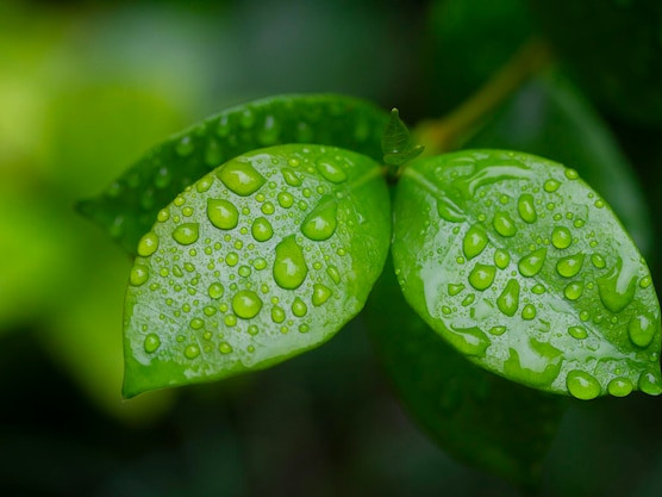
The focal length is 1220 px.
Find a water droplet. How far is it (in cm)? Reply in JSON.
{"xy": [289, 263], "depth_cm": 12.8}
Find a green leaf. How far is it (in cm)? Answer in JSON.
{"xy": [226, 144], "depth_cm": 15.5}
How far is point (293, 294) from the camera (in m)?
0.127
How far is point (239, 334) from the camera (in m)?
0.124
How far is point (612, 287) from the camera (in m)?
0.129
